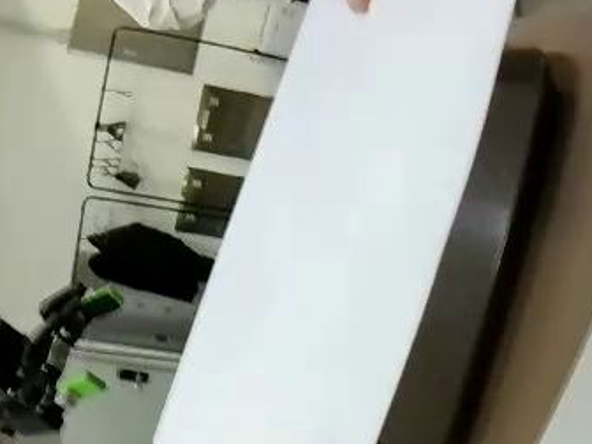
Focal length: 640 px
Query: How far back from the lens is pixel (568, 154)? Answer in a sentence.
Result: It's 40.5 cm away.
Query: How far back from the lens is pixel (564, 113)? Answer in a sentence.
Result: It's 41.4 cm away.
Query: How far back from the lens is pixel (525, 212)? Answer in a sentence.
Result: It's 41.9 cm away.
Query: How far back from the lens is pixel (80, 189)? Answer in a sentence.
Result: It's 413.1 cm away.
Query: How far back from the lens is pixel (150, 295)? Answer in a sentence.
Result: It's 442.7 cm away.
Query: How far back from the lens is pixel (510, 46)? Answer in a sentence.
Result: It's 49.5 cm away.
